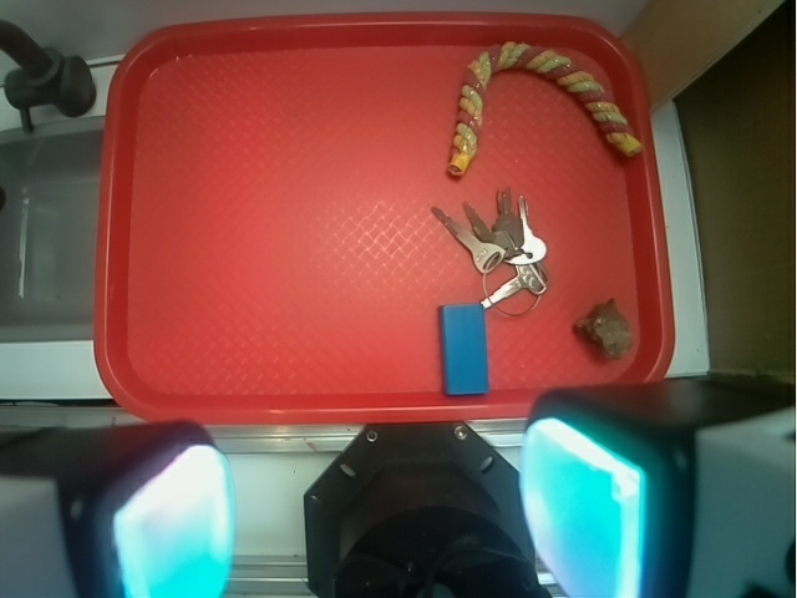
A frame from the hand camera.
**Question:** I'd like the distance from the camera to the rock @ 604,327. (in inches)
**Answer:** The camera is 10.4 in from the rock @ 604,327.

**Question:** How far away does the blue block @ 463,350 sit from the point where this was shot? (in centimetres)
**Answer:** About 27.6 cm from the camera.

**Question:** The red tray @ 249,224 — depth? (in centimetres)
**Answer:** About 29.4 cm from the camera.

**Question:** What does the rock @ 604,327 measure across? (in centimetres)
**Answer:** I'd put it at 3.5 cm.

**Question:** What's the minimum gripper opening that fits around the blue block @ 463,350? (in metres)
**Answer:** Best guess: 0.030 m.

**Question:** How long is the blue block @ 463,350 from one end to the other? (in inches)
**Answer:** Approximately 2.4 in.

